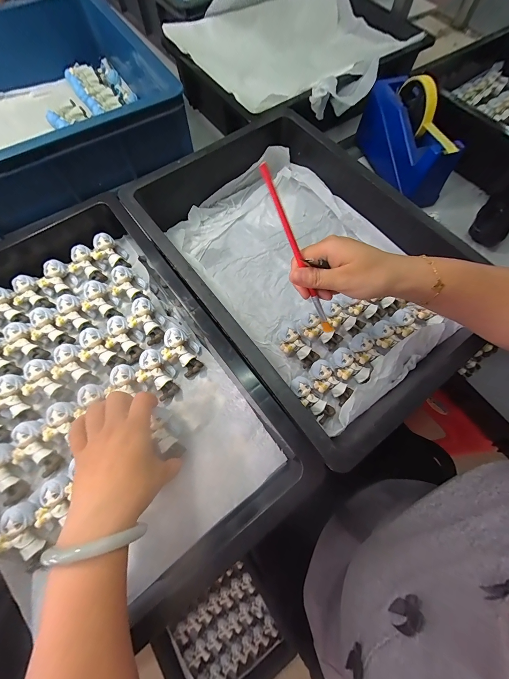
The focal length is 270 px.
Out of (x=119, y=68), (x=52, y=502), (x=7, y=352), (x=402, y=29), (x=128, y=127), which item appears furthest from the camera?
(x=119, y=68)

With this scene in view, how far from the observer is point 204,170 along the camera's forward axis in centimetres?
42.4

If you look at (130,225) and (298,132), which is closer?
(130,225)

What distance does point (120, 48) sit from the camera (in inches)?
23.19

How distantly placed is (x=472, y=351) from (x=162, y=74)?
607 millimetres

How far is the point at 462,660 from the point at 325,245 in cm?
28.7

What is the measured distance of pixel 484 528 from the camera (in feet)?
0.71

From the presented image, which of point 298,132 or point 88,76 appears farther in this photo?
point 88,76

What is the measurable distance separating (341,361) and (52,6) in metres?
0.87

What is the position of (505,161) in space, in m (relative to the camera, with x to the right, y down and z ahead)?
(0.403, -0.286, 0.435)

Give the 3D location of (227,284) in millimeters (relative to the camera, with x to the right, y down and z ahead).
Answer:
(-42, -85, 417)

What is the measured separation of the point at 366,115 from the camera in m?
0.51

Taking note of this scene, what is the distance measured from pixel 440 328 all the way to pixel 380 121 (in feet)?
1.30

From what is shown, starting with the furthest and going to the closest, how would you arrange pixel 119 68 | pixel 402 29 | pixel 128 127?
1. pixel 119 68
2. pixel 402 29
3. pixel 128 127

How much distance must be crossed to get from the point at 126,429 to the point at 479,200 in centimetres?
65.7

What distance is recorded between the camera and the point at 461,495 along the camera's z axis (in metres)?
0.25

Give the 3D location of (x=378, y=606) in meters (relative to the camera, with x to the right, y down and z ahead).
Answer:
(0.092, 0.199, 0.203)

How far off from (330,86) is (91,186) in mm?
430

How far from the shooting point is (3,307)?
0.35 m

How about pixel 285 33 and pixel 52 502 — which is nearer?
pixel 52 502

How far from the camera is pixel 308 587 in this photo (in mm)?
371

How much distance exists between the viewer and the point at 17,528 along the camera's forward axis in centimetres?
25.8

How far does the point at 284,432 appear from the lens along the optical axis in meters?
0.26
